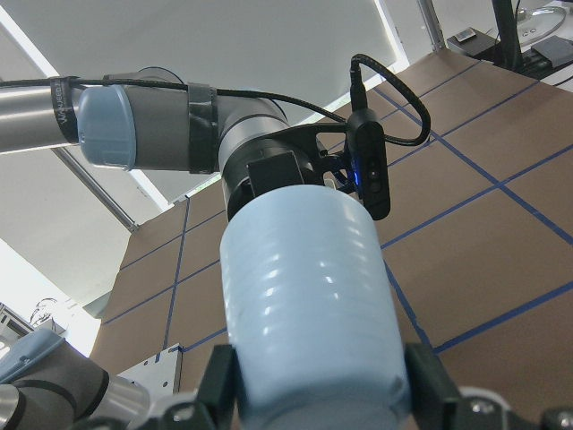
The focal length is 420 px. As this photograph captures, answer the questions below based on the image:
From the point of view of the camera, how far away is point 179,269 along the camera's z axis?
109.3 centimetres

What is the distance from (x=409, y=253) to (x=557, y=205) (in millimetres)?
230

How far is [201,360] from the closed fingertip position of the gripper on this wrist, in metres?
0.676

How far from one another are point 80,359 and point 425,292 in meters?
0.545

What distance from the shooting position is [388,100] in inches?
47.35

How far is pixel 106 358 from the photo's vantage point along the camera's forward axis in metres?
0.951

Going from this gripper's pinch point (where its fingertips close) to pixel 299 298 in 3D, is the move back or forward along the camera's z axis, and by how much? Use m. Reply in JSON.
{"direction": "back", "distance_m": 0.020}

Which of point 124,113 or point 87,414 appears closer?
point 124,113

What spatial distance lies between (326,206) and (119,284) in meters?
1.174

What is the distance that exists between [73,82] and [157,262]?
2.783 ft

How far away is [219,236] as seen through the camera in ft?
3.653

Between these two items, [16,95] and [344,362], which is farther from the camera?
[16,95]

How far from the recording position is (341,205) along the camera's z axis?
0.176 metres

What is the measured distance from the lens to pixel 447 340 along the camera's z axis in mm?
554

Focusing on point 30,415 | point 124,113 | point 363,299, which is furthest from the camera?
point 30,415

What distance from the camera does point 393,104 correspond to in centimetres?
117.0

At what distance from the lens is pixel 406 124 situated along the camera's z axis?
104.5cm

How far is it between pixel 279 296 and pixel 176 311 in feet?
2.826

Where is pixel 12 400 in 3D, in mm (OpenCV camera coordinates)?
(-328, 221, 491)

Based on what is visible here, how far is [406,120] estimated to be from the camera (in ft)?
3.479

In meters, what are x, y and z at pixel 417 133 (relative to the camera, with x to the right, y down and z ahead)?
(0.304, -0.191, 0.981)

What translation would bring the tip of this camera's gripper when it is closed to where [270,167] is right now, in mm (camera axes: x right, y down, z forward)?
(-22, -84, 77)

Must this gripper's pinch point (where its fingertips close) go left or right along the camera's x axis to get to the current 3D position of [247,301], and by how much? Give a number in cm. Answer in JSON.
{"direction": "left", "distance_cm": 2.7}

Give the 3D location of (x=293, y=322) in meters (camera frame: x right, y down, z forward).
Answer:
(0.002, 0.035, 0.135)

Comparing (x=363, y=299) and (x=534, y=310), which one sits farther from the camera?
(x=534, y=310)

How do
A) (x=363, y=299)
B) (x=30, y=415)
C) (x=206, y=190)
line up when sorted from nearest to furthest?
1. (x=363, y=299)
2. (x=30, y=415)
3. (x=206, y=190)

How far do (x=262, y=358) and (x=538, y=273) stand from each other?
549 mm
